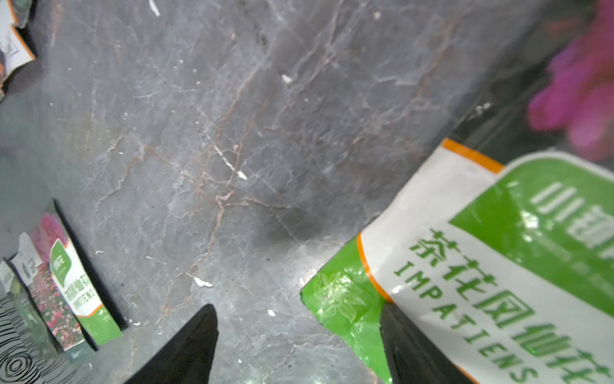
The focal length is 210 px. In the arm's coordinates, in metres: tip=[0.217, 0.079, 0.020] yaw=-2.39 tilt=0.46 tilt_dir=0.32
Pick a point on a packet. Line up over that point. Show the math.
Packet: at (487, 250)
Going straight down, the gripper lands at: (312, 294)
Gap right in the image ≈ 0.059 m
Gap up in the image ≈ 0.040 m
Image right, in the arm's axes = (cos(yaw), sin(yaw)) = (cos(-2.39), sin(-2.39)) = (-0.731, -0.683)
Image up, in the arm's axes = (-sin(yaw), cos(yaw)) = (0.683, -0.731)
Move = gap right × image right + gap up × image up = 0.059 × (-0.731, -0.683) + 0.040 × (0.683, -0.731) = (-0.016, -0.070) m
New position = tip + move = (0.217, 0.079) + (-0.016, -0.070) = (0.201, 0.009) m
Distance to move = √((-0.016)² + (-0.070)²) = 0.072 m
Lined up already (within 0.02 m)? 0.072 ≥ 0.02, so no
